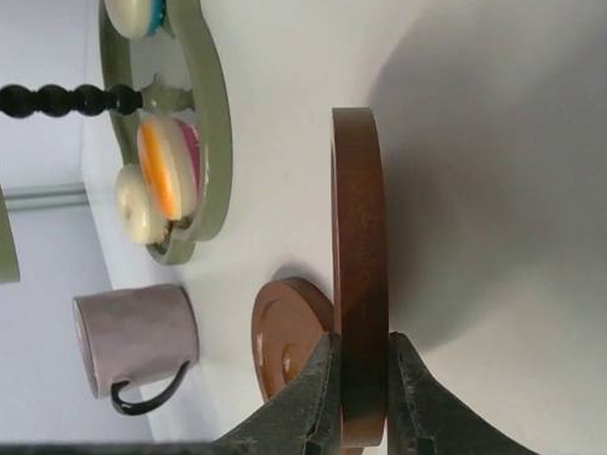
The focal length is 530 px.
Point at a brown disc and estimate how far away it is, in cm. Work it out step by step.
Location: (359, 207)
Edges: (358, 108), (362, 445)
Size in pixels = √((362 - 358)² + (445 - 108)²) = 337 px
Real size ≈ 8.5 cm
Depth = focal length × real size / size in pixels = 530 × 8.5 / 337 = 13.4 cm
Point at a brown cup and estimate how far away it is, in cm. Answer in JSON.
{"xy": [135, 323], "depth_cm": 43.3}
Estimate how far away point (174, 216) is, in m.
0.357
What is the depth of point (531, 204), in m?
0.153
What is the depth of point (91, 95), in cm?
39.0
